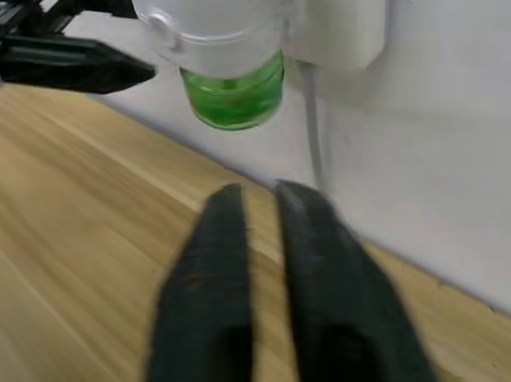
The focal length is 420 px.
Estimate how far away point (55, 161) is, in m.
0.50
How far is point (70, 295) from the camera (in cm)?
37.8
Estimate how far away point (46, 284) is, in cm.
39.0
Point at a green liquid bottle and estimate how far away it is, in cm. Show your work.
Pixel: (233, 94)
Opposite edges: (190, 103), (282, 85)
Size in pixels = sqrt((282 - 190)^2 + (103 - 85)^2) = 94 px
True size ≈ 3.9 cm
Distance from the camera = focal length * true size / size in pixels = 420 * 3.9 / 94 = 17.4 cm
